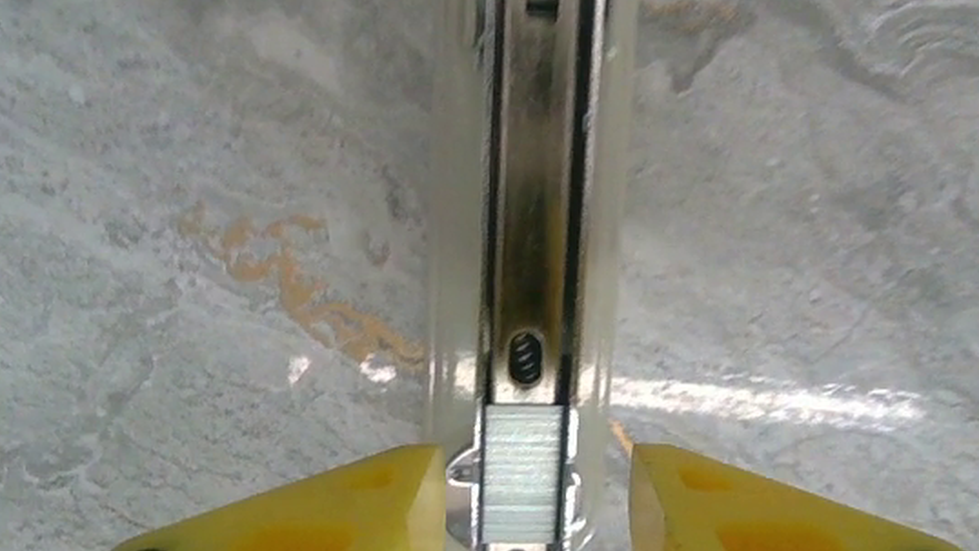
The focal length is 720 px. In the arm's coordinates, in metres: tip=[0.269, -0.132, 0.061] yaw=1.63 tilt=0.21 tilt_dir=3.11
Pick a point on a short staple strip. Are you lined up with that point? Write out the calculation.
Short staple strip: at (523, 475)
Going straight down, the gripper lands at: (535, 435)
Offset right in the picture ≈ -0.002 m
Offset up in the picture ≈ -0.007 m
Picture right, in the arm's axes = (cos(yaw), sin(yaw)) = (cos(1.63), sin(1.63)) = (-0.059, 0.998)
Picture up, in the arm's axes = (-sin(yaw), cos(yaw)) = (-0.998, -0.059)
Move = offset right · picture right + offset up · picture up = -0.002 · (-0.059, 0.998) + (-0.007) · (-0.998, -0.059) = (0.007, -0.002) m
New position = tip + move = (0.269, -0.132) + (0.007, -0.002) = (0.276, -0.134) m
Distance to move = √(0.007² + (-0.002)²) = 0.007 m
Lined up (within 0.02 m)? 0.007 < 0.02, so yes
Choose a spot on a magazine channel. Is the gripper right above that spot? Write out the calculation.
Magazine channel: at (546, 253)
Going straight down, the gripper lands at: (535, 435)
Offset right in the picture ≈ 0.002 m
Offset up in the picture ≈ 0.028 m
Picture right, in the arm's axes = (cos(yaw), sin(yaw)) = (cos(1.63), sin(1.63)) = (-0.059, 0.998)
Picture up, in the arm's axes = (-sin(yaw), cos(yaw)) = (-0.998, -0.059)
Move = offset right · picture right + offset up · picture up = 0.002 · (-0.059, 0.998) + 0.028 · (-0.998, -0.059) = (-0.028, 0.000) m
New position = tip + move = (0.269, -0.132) + (-0.028, 0.000) = (0.241, -0.132) m
Distance to move = √((-0.028)² + 0.000²) = 0.028 m
Lined up (within 0.02 m)? 0.028 ≥ 0.02, so no
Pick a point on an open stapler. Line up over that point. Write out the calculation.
Open stapler: at (546, 144)
Going straight down, the gripper lands at: (535, 435)
Offset right in the picture ≈ 0.002 m
Offset up in the picture ≈ 0.043 m
Picture right, in the arm's axes = (cos(yaw), sin(yaw)) = (cos(1.63), sin(1.63)) = (-0.059, 0.998)
Picture up, in the arm's axes = (-sin(yaw), cos(yaw)) = (-0.998, -0.059)
Move = offset right · picture right + offset up · picture up = 0.002 · (-0.059, 0.998) + 0.043 · (-0.998, -0.059) = (-0.043, -0.001) m
New position = tip + move = (0.269, -0.132) + (-0.043, -0.001) = (0.226, -0.133) m
Distance to move = √((-0.043)² + (-0.001)²) = 0.043 m
Lined up to begin with (within 0.02 m)? 0.043 ≥ 0.02, so no
